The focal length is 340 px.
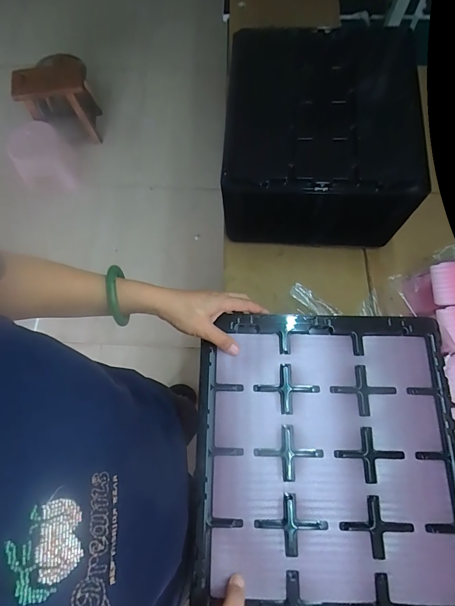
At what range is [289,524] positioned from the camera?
0.416 meters

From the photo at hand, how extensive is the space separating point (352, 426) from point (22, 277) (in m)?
0.441

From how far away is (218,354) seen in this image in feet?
1.576

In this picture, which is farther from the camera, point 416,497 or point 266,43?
point 266,43

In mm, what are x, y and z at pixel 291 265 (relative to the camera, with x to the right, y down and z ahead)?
(134, -79, 717)

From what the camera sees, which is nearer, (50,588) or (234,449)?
(50,588)

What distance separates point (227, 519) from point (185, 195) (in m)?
1.371

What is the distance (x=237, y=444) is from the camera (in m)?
0.446

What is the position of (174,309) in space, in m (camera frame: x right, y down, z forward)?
(-0.068, 0.009, 0.438)

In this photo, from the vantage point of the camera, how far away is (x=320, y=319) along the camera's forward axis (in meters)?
0.487

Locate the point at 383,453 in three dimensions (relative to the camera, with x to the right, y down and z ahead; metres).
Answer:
(0.200, 0.194, 0.438)

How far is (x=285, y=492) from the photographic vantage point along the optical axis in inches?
16.87

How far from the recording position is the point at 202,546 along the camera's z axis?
41.2 centimetres

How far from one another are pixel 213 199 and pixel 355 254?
96.5 cm

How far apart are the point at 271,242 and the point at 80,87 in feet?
4.093

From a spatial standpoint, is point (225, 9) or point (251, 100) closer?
point (251, 100)

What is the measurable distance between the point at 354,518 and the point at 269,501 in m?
0.104

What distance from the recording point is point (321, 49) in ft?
2.031

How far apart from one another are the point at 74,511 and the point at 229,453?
0.825ft

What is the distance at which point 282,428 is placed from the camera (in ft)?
1.481

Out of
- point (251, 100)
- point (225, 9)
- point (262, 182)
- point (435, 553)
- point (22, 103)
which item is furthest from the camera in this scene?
point (22, 103)

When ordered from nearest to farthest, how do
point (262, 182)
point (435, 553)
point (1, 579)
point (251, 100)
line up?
point (1, 579) < point (435, 553) < point (262, 182) < point (251, 100)

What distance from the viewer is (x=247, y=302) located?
487 millimetres
